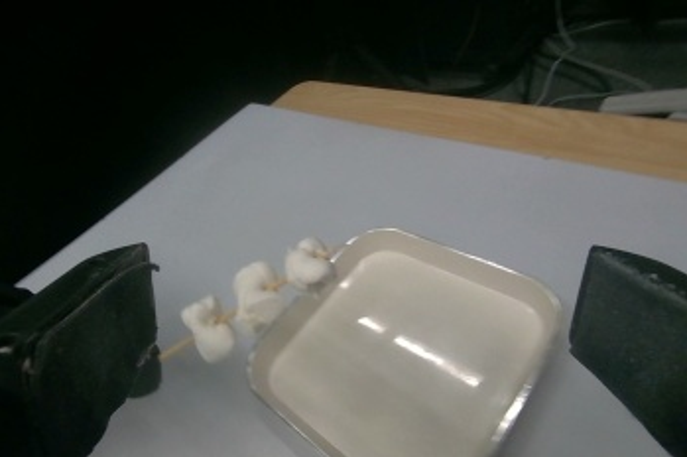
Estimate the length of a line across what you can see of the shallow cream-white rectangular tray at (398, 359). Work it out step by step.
True span ≈ 15.1 cm
Edges: (293, 303), (517, 414)
Apparent span = sqrt((517 - 293)^2 + (414 - 303)^2) = 250 px
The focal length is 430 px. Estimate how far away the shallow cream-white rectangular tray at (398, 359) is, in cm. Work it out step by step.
Depth = focal length * true span / apparent span = 430 * 15.1 / 250 = 26.0 cm
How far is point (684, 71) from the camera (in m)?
1.29
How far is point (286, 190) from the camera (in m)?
0.43
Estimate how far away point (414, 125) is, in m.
0.46
